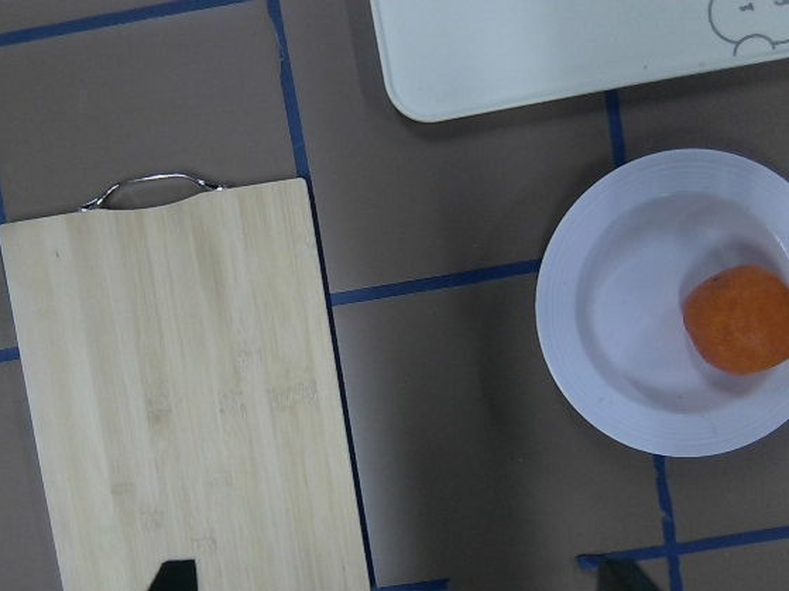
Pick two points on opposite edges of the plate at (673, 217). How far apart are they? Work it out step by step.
Real size ≈ 22.0 cm
Edges: (662, 153), (662, 454)
Size in pixels = 454 − 153 = 301 px
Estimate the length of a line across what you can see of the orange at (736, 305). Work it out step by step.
Real size ≈ 7.6 cm
Edges: (736, 267), (736, 373)
Size in pixels = 373 − 267 = 106 px
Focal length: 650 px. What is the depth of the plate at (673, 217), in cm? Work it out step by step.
Depth = focal length × real size ÷ size in pixels = 650 × 22.0 ÷ 301 = 47.5 cm
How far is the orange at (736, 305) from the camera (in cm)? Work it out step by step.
Depth = focal length × real size ÷ size in pixels = 650 × 7.6 ÷ 106 = 46.6 cm
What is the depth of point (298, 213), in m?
0.499
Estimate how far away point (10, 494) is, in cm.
52.8
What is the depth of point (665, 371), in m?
0.501
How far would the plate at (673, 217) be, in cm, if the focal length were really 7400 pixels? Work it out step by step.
Depth = focal length × real size ÷ size in pixels = 7400 × 22.0 ÷ 301 = 540.9 cm
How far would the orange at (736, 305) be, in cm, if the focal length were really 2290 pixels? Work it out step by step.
Depth = focal length × real size ÷ size in pixels = 2290 × 7.6 ÷ 106 = 164.2 cm
